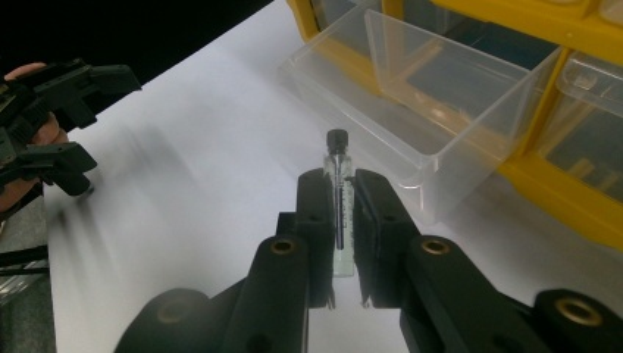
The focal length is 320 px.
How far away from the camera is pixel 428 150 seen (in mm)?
255

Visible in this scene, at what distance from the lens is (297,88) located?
7.46 inches

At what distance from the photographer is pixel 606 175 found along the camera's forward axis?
172 millimetres

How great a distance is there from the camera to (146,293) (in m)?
0.259

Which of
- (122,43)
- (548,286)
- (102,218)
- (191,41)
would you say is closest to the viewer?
(548,286)

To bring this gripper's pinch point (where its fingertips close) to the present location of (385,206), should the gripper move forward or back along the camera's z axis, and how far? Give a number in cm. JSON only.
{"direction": "back", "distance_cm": 3.2}

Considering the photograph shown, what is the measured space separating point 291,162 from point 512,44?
0.183 metres

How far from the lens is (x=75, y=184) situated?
32.0 centimetres

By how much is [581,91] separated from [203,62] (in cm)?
40.6

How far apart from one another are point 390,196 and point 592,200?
16.7cm

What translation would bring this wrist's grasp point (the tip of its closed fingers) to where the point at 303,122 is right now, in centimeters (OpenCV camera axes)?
(-1.6, -5.9, 20.1)

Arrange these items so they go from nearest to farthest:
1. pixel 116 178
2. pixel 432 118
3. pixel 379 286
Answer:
pixel 379 286 < pixel 432 118 < pixel 116 178

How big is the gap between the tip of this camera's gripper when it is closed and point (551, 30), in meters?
0.123

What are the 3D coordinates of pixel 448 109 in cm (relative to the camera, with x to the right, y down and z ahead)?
(9.5, -4.6, 21.9)

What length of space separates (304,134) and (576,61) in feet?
0.677

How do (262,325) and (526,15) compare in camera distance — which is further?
(526,15)

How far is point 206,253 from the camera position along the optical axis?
10.38 inches

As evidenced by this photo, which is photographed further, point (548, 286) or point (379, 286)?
point (548, 286)

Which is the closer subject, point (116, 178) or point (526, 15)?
point (526, 15)

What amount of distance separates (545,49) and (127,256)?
0.337 meters

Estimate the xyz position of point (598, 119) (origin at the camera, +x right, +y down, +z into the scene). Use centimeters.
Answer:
(14.3, -2.8, 15.8)

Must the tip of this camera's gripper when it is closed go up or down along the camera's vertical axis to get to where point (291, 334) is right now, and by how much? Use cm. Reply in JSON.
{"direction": "down", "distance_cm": 1.6}

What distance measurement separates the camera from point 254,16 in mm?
454

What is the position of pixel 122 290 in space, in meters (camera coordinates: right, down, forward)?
(-0.158, 0.096, 0.266)

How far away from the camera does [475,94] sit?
188 millimetres

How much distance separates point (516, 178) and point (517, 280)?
64 mm

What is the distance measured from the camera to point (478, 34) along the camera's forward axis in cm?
18.3
